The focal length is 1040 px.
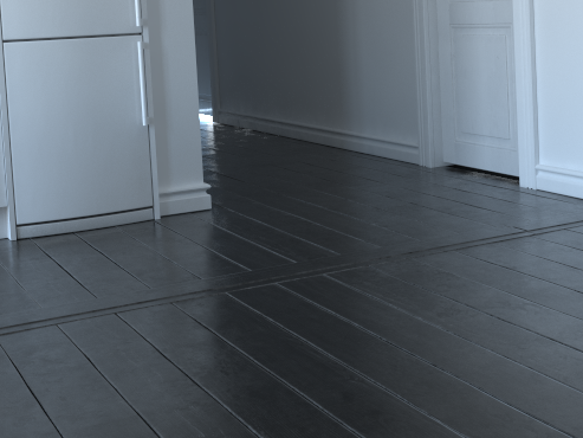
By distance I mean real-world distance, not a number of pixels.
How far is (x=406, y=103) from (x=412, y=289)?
105 inches

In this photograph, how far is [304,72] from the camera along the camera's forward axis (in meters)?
6.97

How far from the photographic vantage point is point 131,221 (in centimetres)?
463

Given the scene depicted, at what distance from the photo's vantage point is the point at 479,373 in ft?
8.29

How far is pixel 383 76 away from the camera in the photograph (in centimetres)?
599

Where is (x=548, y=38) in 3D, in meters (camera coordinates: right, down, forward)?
(1.16, -0.81, 4.57)

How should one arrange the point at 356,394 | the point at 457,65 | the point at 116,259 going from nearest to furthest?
1. the point at 356,394
2. the point at 116,259
3. the point at 457,65

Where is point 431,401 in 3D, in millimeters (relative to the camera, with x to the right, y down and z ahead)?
(314, 405, 2379)

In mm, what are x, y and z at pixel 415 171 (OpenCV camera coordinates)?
(661, -253, 5541)

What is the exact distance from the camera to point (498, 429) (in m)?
2.20

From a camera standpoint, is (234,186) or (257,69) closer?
(234,186)

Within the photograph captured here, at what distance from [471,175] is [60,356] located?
288 cm

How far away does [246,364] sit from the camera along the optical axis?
8.96ft

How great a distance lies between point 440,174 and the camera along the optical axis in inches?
212

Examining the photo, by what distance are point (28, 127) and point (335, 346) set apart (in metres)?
2.09

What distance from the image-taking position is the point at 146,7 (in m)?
4.50

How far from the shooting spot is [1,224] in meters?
4.49

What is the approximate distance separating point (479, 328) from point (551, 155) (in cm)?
203

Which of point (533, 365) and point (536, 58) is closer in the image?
point (533, 365)

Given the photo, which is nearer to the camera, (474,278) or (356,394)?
(356,394)

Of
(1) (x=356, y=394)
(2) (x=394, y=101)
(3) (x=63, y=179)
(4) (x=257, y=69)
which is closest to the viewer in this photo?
(1) (x=356, y=394)

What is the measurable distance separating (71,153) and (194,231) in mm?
619

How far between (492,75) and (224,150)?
7.38 ft
